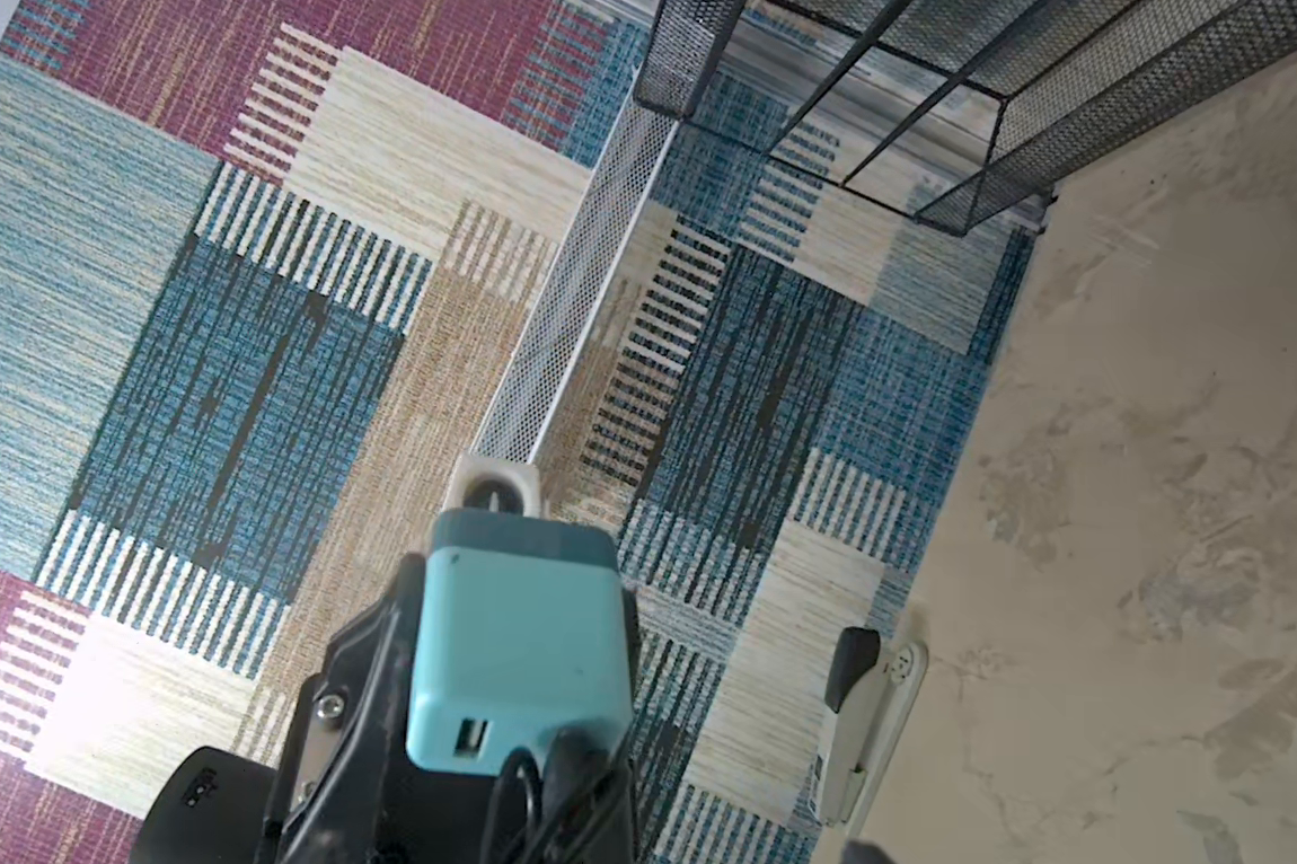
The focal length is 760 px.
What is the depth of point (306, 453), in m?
0.700
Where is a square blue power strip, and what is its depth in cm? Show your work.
Location: (525, 610)
Opposite edges: (516, 746), (538, 519)
Apparent span = √((538 - 516)² + (746 - 519)²) = 228 px
Physical span ≈ 4.1 cm
Depth = focal length · physical span / apparent span = 760 · 4.1 / 228 = 13.7 cm
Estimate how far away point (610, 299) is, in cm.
73.4
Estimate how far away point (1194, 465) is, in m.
0.428
